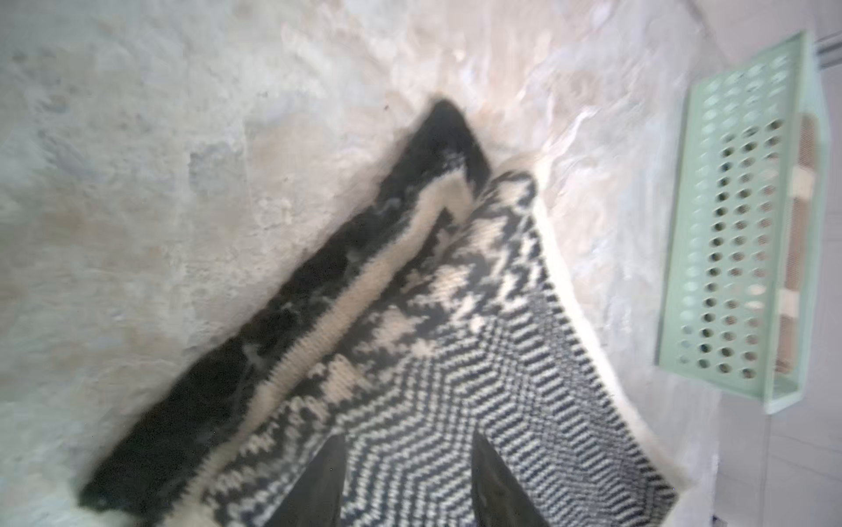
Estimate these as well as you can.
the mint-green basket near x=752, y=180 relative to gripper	32.9 centimeters right, 3.4 centimeters up, 22.8 centimeters forward
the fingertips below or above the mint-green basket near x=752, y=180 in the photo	below
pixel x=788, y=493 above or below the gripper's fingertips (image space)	below
